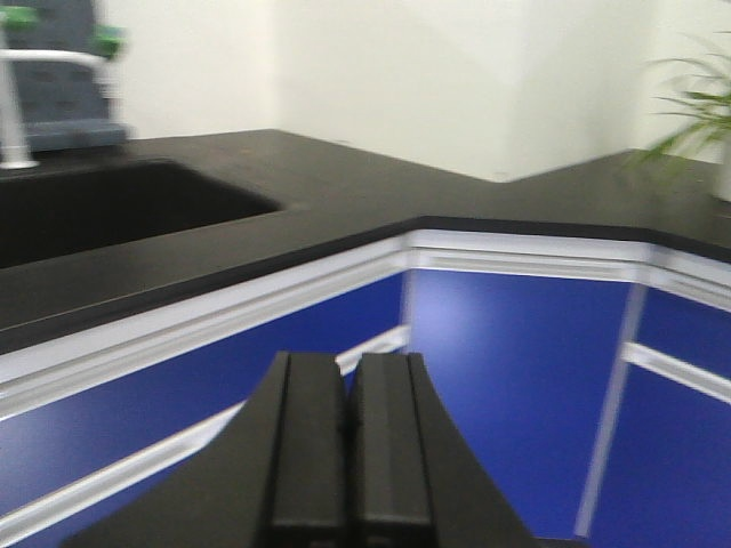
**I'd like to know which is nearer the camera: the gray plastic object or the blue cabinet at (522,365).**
The blue cabinet

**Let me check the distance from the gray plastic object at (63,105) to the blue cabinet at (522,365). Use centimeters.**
99cm

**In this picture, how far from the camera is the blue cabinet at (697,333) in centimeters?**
85cm

